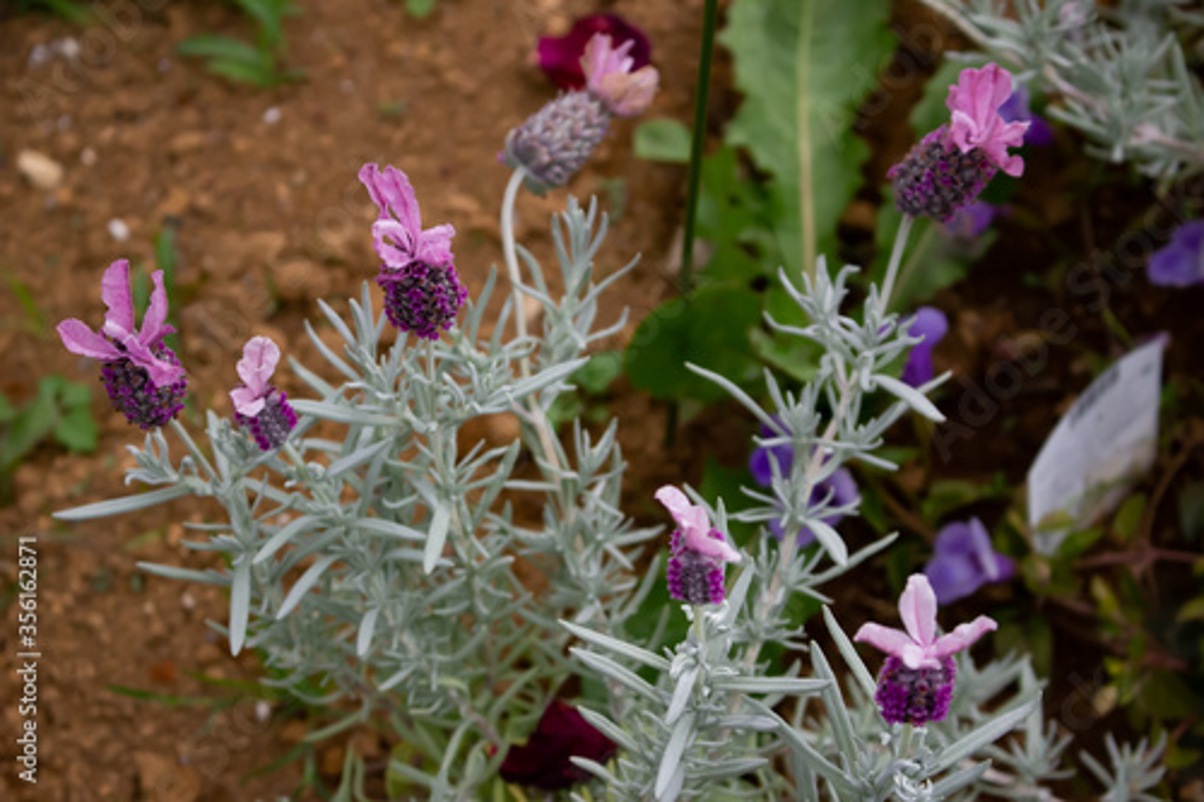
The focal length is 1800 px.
### So how far away from us is the pink petal bract at pixel [986, 116] in this picture, in mm? Return JSON.
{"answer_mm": 425}

### Taking the dark purple flower bud at pixel [557, 750] as the closer one, how much farther is the green leaf at pixel [694, 343], in mm? Return JSON.
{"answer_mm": 97}

### I want to know how far the surface at [1125, 326] is from the camera. In mm, please. Return JSON.
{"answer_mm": 676}

